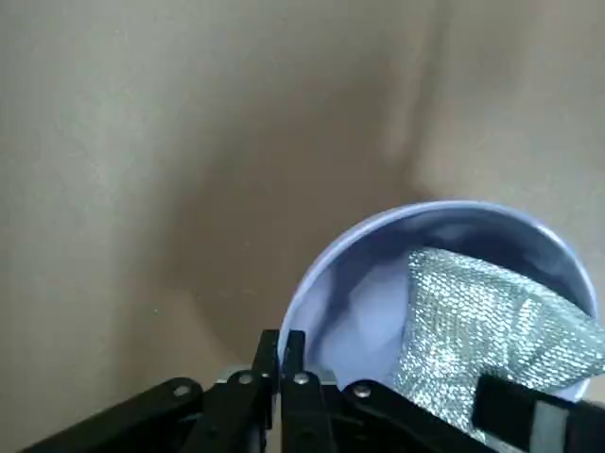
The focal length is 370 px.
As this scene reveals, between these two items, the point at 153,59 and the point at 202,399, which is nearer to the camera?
the point at 202,399

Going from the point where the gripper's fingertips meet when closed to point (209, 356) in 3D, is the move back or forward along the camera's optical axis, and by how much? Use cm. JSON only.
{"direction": "forward", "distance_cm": 4.2}

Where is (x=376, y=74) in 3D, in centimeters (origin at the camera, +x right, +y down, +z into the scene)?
(3.3, -7.2, 16.6)

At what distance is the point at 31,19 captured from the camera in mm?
153

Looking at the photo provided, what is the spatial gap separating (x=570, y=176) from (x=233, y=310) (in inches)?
7.31

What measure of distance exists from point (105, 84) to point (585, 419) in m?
0.22

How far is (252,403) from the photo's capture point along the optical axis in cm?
9.9

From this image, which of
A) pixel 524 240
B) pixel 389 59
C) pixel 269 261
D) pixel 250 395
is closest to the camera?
pixel 250 395

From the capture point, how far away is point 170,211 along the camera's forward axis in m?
0.18

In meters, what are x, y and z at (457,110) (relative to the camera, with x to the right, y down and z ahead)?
(0.072, -0.057, 0.172)

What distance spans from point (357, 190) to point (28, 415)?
8.57 inches

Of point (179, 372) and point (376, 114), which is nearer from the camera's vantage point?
point (376, 114)

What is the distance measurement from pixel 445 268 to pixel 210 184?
0.374 ft

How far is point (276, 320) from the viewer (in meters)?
0.20

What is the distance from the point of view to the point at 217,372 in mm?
201

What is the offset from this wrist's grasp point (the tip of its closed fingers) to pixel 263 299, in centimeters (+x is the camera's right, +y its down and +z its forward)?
(-1.3, -1.5, 3.6)

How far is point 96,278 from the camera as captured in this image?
0.603ft

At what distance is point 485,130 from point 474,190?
2.9 centimetres

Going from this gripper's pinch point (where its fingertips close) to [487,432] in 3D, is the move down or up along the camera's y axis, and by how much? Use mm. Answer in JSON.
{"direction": "down", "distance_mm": 37}

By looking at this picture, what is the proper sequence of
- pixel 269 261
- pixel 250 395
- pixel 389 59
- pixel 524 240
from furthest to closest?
pixel 269 261 → pixel 389 59 → pixel 524 240 → pixel 250 395

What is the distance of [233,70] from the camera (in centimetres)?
16.3

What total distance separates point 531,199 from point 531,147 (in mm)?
26

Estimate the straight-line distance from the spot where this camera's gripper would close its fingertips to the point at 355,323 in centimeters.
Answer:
3.6

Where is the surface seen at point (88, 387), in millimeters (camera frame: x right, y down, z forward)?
(-118, 86, 199)

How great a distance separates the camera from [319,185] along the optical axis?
0.18 meters

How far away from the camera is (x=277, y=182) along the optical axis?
6.95 inches
